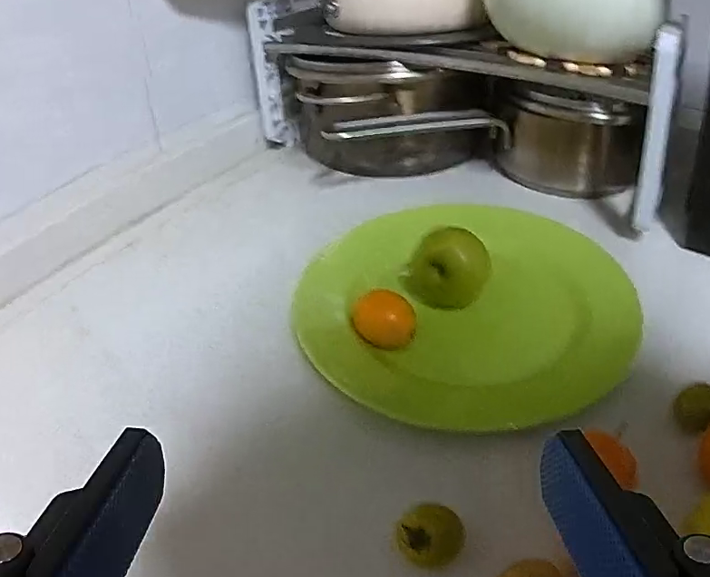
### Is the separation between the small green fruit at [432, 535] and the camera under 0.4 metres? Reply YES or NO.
YES

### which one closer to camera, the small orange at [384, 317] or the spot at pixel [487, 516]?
The spot at pixel [487, 516] is nearer.

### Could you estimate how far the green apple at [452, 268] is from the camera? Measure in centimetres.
It's roughly 33.8 centimetres from the lens.

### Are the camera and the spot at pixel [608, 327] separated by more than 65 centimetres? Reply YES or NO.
NO

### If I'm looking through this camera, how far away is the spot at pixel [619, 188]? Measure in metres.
0.471 metres or so.

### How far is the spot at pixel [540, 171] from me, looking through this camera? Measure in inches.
Somewhere near 18.7 inches.

